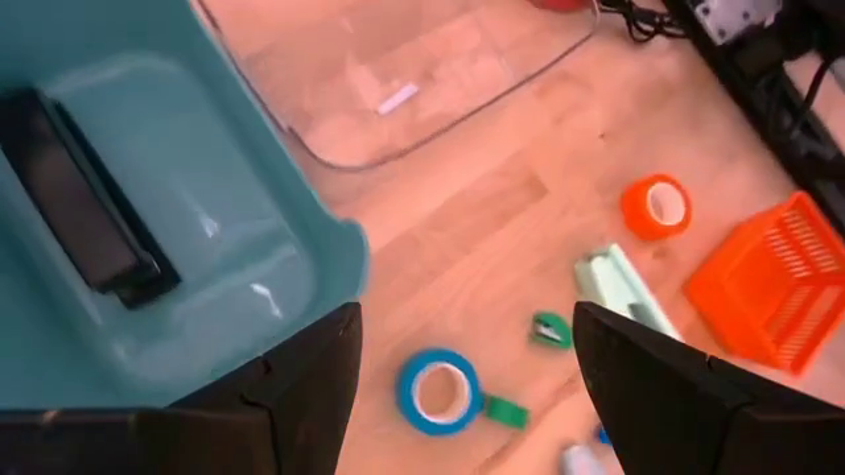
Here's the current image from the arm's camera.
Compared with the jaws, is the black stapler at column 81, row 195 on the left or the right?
left
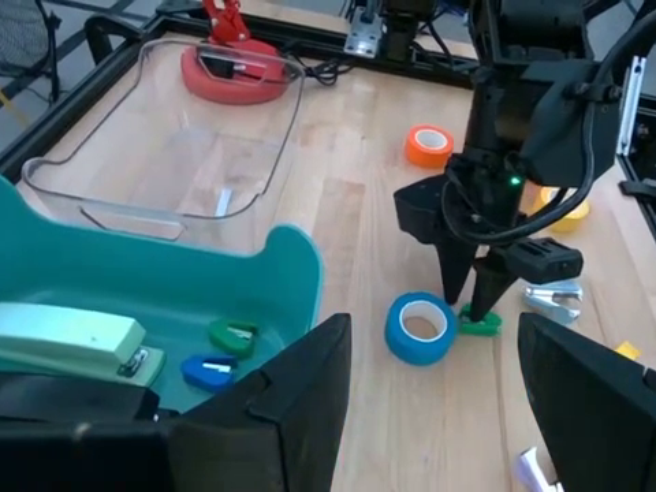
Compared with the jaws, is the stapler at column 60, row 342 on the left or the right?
left
